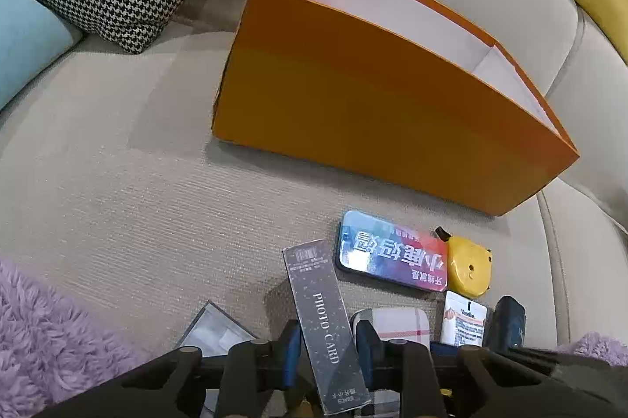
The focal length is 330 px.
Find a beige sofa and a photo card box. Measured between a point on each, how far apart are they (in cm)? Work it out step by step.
Beige sofa: pixel (125, 203), depth ~ 15.5 cm
Photo card box: pixel (324, 331), depth ~ 12.7 cm
Offset in the image plane ~ 12.6 cm
Depth offset = 15.5 - 12.7 = 2.8 cm
Total distance = sqrt(offset in the image plane**2 + depth offset**2) = sqrt(12.6**2 + 2.8**2) = 12.9 cm
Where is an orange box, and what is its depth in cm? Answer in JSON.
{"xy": [374, 120], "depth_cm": 18.0}
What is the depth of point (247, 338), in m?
0.159
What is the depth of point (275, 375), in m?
0.093
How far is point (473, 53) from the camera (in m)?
0.319
